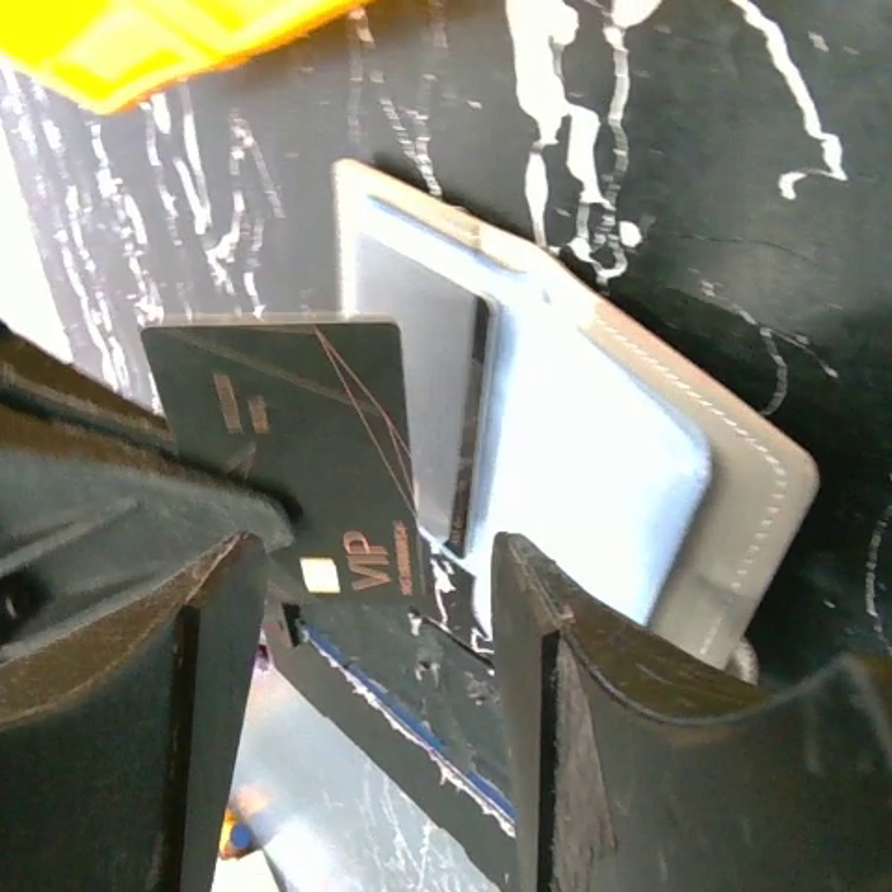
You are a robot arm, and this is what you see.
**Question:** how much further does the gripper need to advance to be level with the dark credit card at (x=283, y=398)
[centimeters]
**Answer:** About 3.4 centimeters, forward only.

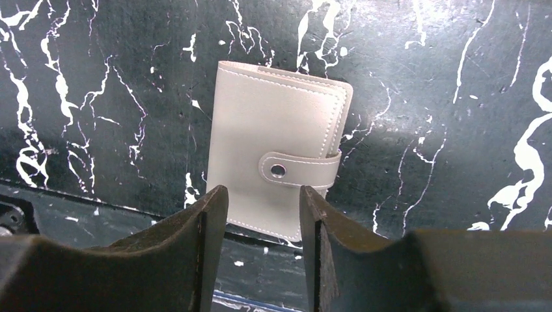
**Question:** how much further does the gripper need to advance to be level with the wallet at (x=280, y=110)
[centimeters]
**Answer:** About 4.2 centimeters, forward only.

